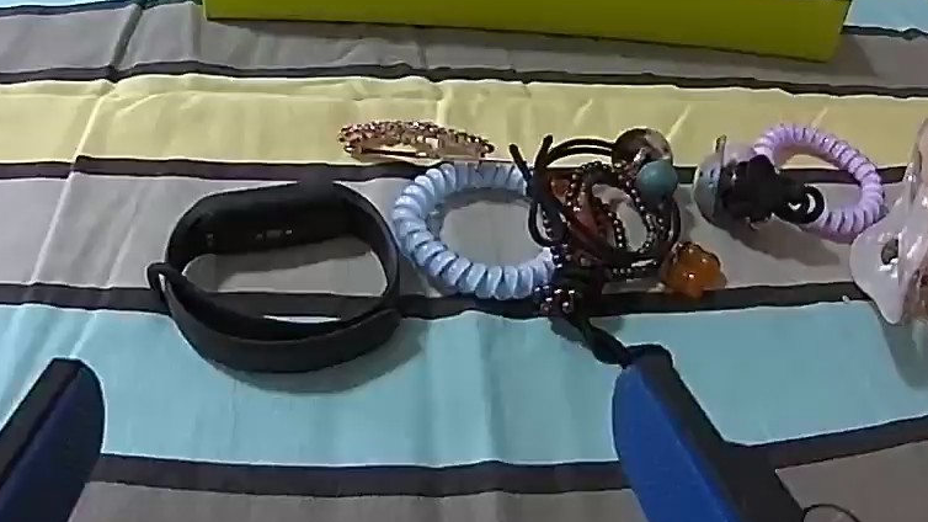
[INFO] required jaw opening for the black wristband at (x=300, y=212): 68 millimetres
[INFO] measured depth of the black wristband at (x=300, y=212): 211 millimetres
